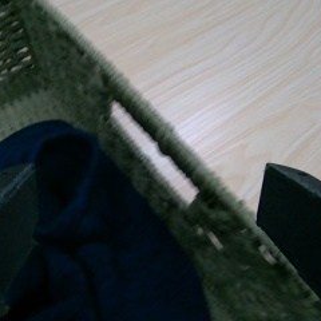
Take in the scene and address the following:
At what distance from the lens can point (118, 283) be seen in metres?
0.179

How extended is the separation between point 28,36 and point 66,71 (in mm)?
79

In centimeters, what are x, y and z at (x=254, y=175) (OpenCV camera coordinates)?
(8.7, 1.4, 28.5)

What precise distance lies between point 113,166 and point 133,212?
0.039 metres

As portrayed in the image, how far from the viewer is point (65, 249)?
174mm

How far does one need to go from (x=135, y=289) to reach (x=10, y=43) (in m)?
0.248

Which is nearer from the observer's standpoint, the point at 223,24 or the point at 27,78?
the point at 27,78

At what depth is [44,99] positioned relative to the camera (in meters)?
0.283

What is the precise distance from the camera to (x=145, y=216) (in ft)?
0.698

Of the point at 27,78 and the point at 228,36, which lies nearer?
the point at 27,78

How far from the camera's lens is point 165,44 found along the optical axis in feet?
1.171

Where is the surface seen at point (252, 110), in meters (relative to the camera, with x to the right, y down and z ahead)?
(0.096, -0.054, 0.324)

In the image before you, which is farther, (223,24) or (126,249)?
(223,24)

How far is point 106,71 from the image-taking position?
16.5 cm

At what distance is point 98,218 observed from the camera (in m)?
0.186

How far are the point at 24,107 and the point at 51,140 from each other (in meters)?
0.099

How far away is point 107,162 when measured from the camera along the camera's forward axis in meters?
0.224
